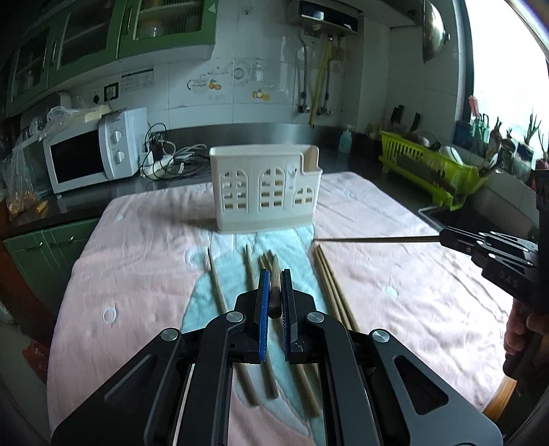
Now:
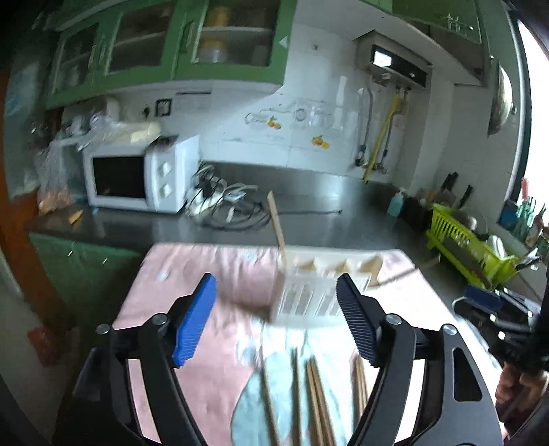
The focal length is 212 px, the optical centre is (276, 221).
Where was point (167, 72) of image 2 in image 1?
[112, 53]
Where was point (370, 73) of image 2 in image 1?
[301, 27]
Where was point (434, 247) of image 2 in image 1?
[389, 170]
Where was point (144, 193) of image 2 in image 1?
[102, 166]
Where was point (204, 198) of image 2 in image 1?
[156, 159]
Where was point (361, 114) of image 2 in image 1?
[297, 64]
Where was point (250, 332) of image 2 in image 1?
[198, 241]
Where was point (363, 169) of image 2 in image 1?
[307, 114]
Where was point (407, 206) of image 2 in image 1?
[357, 141]
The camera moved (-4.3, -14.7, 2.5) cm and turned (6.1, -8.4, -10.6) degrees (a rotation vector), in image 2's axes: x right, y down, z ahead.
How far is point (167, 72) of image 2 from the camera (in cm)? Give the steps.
Same point in image 1: (112, 53)
Lens distortion: too large to triangulate
Depth by eye ≈ 49.1 cm
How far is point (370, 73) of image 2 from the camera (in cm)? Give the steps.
Same point in image 1: (301, 27)
Lens distortion: too large to triangulate
Depth by eye ≈ 79.9 cm
